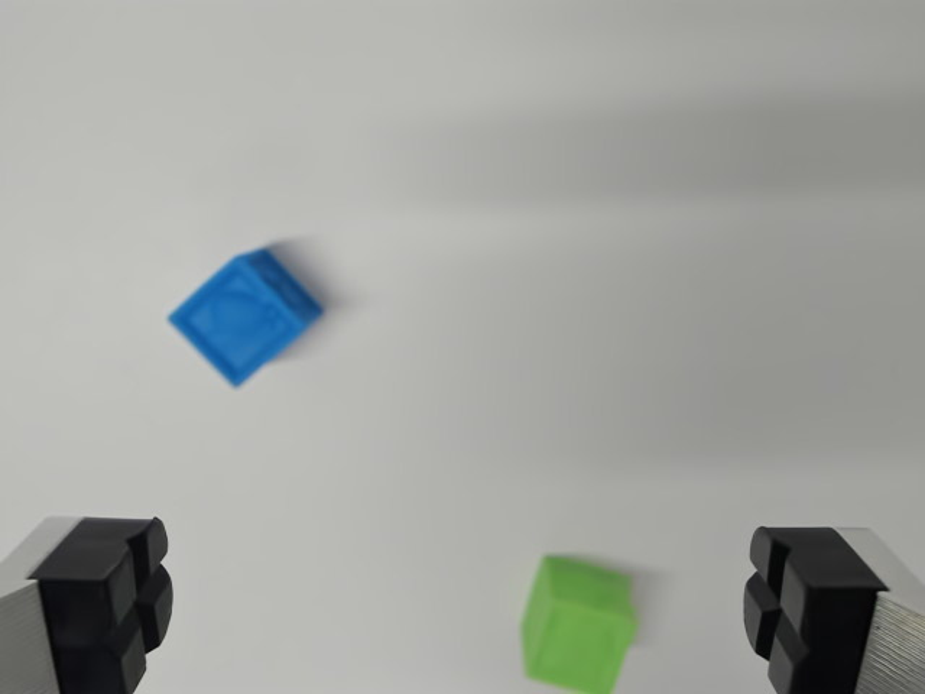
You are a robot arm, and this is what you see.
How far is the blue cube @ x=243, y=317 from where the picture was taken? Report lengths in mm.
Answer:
It's roughly 406 mm from the lens.
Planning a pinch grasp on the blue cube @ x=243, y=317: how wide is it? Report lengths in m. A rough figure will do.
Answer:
Just about 0.07 m.
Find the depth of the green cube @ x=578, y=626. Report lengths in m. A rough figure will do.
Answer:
Somewhere near 0.43 m.
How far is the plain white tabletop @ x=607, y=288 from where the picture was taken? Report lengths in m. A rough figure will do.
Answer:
Around 0.45 m.
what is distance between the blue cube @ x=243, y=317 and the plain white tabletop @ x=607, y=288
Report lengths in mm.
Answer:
Best guess: 214 mm.
